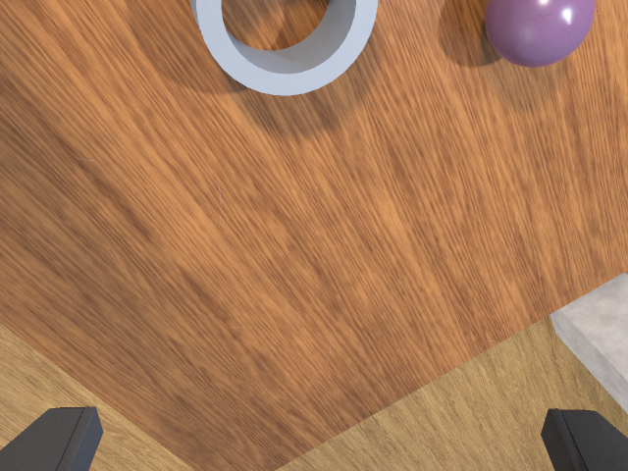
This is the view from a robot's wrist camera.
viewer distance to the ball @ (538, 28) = 34.9 cm
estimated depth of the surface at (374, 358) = 56.7 cm
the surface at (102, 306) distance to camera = 44.8 cm
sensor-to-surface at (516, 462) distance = 225.9 cm
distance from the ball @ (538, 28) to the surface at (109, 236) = 31.8 cm
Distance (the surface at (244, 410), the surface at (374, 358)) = 13.5 cm
